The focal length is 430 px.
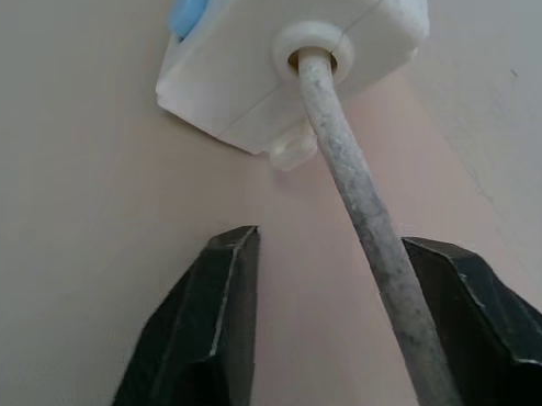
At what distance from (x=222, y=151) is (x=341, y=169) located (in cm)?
5.8

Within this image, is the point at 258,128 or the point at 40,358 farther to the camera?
the point at 258,128

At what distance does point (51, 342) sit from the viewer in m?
0.09

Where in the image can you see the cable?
(354, 172)

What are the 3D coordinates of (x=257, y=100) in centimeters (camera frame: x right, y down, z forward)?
(-0.3, -2.5, 10.6)

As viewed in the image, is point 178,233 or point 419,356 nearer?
point 419,356

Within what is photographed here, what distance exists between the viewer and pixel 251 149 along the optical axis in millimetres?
125

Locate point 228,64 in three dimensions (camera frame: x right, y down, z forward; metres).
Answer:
(-0.009, -0.031, 0.097)

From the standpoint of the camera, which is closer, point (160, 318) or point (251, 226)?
point (160, 318)

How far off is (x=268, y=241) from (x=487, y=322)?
0.222 ft

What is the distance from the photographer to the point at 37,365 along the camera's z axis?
0.285ft

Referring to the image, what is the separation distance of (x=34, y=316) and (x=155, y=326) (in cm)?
3.8

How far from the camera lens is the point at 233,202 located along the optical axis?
12.2 cm

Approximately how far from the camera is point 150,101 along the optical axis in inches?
4.76

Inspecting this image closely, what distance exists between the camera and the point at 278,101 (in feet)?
0.35

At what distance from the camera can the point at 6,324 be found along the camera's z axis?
3.43 inches

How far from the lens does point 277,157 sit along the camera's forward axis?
0.400 feet
